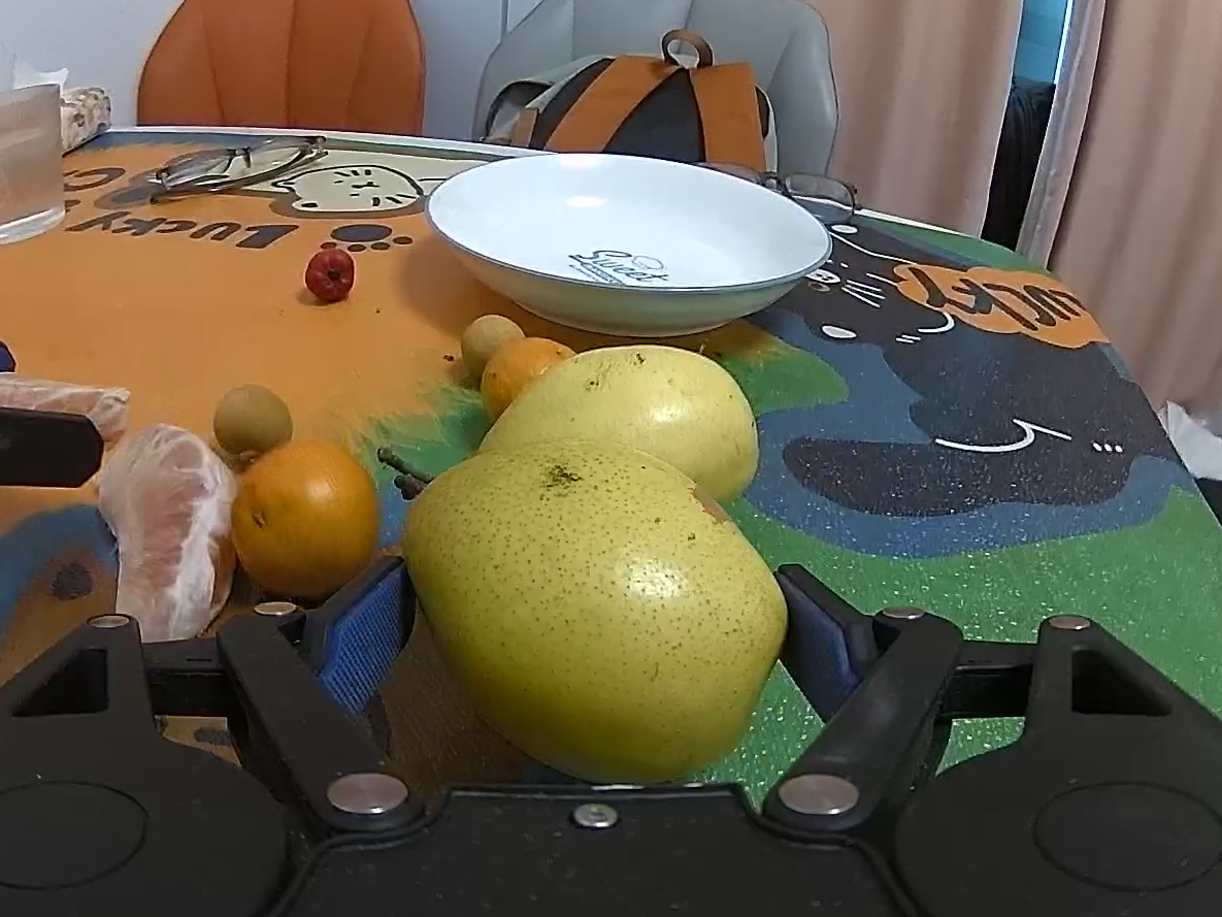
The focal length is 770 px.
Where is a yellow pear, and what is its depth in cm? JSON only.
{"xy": [609, 620], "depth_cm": 10.3}
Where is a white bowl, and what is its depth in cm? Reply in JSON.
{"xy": [609, 243], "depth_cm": 42.4}
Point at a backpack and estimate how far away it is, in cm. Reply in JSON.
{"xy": [598, 103], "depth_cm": 84.4}
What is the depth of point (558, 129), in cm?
83.2
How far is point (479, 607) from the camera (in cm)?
10.9
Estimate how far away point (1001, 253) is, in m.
0.513
